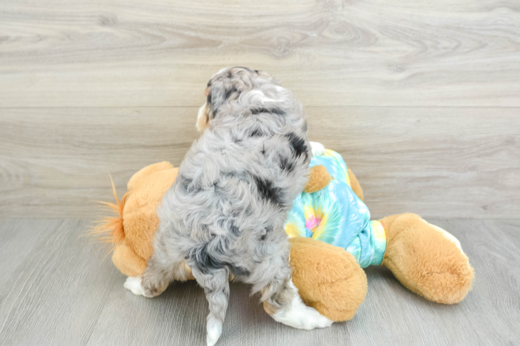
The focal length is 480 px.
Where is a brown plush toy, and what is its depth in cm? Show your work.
Location: (308, 254)
Opposite edges: (101, 222), (473, 272)
Span in the image = √((473 − 101)² + (272 − 222)²) = 375 px
True span ≈ 45.1 cm
Depth = focal length × true span / span in the image = 480 × 45.1 / 375 = 57.7 cm
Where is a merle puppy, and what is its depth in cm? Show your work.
Location: (235, 201)
Opposite edges: (211, 345), (254, 71)
Span in the image = √((254 − 211)² + (345 − 71)²) = 277 px
True span ≈ 28.9 cm
Depth = focal length × true span / span in the image = 480 × 28.9 / 277 = 50.1 cm
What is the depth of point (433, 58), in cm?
67.3
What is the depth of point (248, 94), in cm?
54.0
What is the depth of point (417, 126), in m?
0.707
